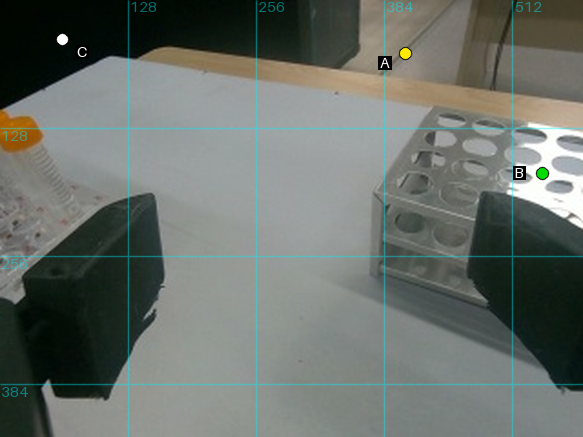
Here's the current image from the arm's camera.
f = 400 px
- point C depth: 87.6 centimetres
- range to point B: 21.2 centimetres
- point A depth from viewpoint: 219.1 centimetres
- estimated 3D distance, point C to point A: 181.5 centimetres
